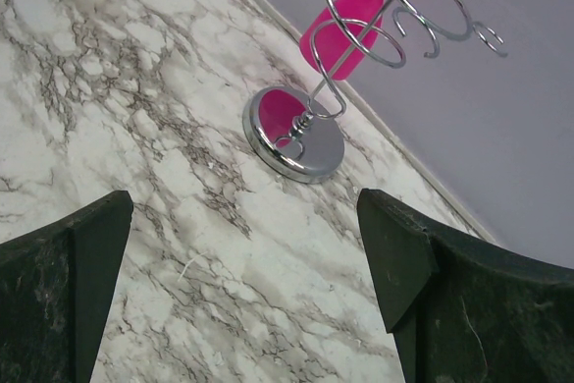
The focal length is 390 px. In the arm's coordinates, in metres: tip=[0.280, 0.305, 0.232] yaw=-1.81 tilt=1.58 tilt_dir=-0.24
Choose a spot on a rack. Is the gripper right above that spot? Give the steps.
Rack: at (306, 154)
Spot straight below the gripper: (128, 337)
Error right in the image ≈ 0.169 m
Error up in the image ≈ 0.222 m
Image right, in the arm's axes = (cos(yaw), sin(yaw)) = (cos(-1.81), sin(-1.81)) = (-0.237, -0.972)
Image up, in the arm's axes = (-sin(yaw), cos(yaw)) = (0.972, -0.237)
Move = error right · image right + error up · image up = 0.169 · (-0.237, -0.972) + 0.222 · (0.972, -0.237) = (0.176, -0.217) m
Goal = tip + move = (0.280, 0.305) + (0.176, -0.217) = (0.456, 0.088) m
Length of the move = √(0.176² + (-0.217)²) = 0.279 m
Lined up (within 0.02 m)? 0.279 ≥ 0.02, so no
